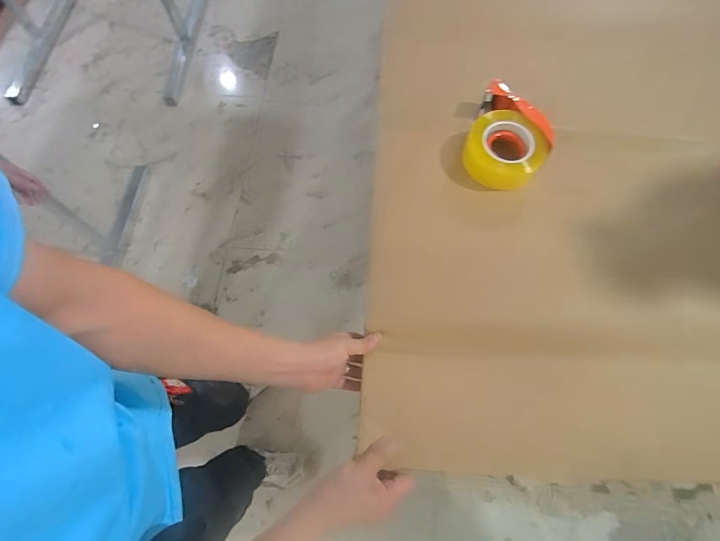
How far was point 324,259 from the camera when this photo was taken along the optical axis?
1.549m

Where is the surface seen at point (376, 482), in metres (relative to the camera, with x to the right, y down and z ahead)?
(0.020, 0.254, 0.475)

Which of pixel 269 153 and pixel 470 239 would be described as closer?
pixel 470 239

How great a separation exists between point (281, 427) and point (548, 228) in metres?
1.038

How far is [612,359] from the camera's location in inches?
21.53

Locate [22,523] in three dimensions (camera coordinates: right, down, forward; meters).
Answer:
(-0.205, 0.154, 0.243)

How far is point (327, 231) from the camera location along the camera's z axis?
160.6 centimetres

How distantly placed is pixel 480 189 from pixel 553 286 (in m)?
0.204

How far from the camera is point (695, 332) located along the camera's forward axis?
1.817ft

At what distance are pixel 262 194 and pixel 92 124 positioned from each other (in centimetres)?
89.8

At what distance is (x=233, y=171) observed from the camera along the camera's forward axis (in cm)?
170.2

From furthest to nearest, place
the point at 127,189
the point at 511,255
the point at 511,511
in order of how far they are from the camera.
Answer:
the point at 127,189 → the point at 511,511 → the point at 511,255

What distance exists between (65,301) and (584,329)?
0.618 metres

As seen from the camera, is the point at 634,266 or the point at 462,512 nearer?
the point at 634,266

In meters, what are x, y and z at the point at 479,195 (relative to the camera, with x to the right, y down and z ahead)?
(0.209, -0.132, 0.686)

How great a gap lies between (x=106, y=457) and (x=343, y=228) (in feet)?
4.315

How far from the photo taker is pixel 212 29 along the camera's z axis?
1.933 metres

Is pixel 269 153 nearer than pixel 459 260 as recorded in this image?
No

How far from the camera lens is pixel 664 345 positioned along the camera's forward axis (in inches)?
21.62

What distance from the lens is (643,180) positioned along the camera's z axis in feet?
2.136

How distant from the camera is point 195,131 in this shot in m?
1.789

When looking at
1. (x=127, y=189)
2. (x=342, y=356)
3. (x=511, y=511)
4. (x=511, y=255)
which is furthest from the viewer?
(x=127, y=189)

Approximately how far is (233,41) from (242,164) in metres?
0.736
